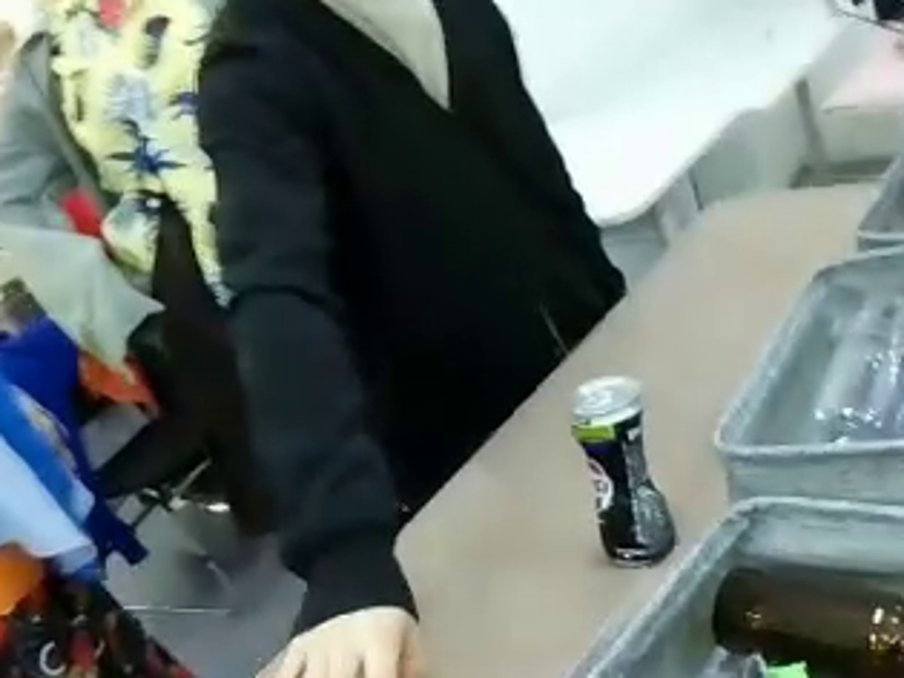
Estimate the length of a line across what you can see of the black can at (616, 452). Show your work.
Actual size ~ 13.8 cm
Edges: (598, 377), (644, 564)
Apparent size = sqrt((644 - 598)**2 + (564 - 377)**2) = 193 px
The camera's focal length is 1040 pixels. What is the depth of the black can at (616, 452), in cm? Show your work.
Distance from the camera = focal length * actual size / apparent size = 1040 * 13.8 / 193 = 74.4 cm
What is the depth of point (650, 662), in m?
0.58
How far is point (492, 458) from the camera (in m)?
0.97
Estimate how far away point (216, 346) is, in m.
1.47
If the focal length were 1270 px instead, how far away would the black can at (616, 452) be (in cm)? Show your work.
Distance from the camera = focal length * actual size / apparent size = 1270 * 13.8 / 193 = 90.8 cm
